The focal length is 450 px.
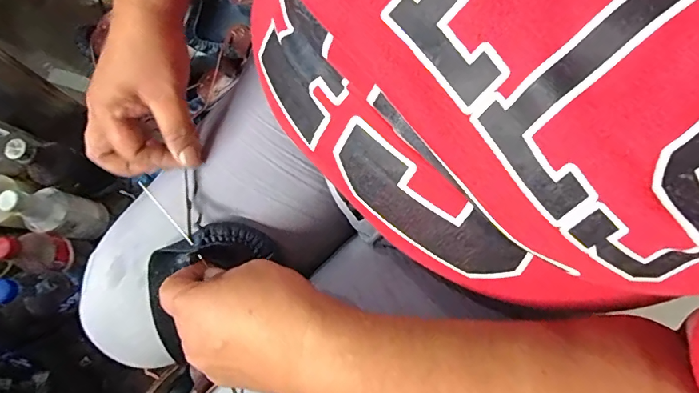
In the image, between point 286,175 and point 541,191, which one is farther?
point 286,175

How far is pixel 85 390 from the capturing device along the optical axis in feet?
2.356

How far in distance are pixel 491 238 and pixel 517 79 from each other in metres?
0.094

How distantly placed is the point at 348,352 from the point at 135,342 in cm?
21.3

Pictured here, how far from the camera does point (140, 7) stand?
0.294 meters

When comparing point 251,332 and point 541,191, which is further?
point 251,332

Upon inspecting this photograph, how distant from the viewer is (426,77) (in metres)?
0.156

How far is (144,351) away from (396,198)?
25.9 centimetres

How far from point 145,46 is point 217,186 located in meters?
0.107

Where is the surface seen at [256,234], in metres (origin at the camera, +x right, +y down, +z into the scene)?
(-0.070, 0.029, 0.339)

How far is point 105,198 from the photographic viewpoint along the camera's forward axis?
780 mm

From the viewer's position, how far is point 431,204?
0.723ft

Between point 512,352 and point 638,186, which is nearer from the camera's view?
point 638,186

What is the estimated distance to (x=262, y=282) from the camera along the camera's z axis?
254 millimetres

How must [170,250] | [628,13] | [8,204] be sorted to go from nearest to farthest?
[628,13] → [170,250] → [8,204]

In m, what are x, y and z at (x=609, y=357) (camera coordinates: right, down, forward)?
(0.115, 0.071, 0.199)

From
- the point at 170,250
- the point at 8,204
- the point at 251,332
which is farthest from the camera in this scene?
the point at 8,204

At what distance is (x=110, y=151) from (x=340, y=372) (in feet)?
0.798

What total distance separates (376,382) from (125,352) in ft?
0.804

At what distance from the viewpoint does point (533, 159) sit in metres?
0.145

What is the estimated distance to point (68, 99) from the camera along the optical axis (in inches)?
33.29

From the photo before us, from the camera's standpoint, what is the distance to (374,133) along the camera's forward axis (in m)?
0.218

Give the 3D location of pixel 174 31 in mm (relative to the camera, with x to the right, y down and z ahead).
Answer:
(-122, -116, 313)
